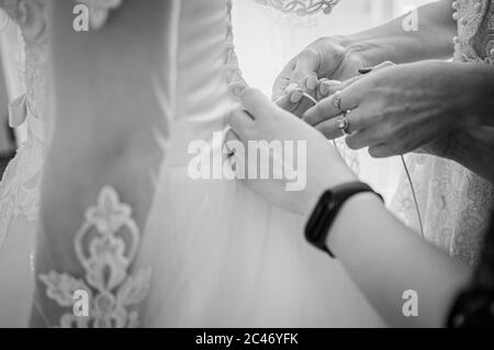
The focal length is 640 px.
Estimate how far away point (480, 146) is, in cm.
57.7
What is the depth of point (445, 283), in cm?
40.9
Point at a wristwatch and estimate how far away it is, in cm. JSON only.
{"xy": [330, 212], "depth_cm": 44.7}
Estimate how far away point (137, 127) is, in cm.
41.7
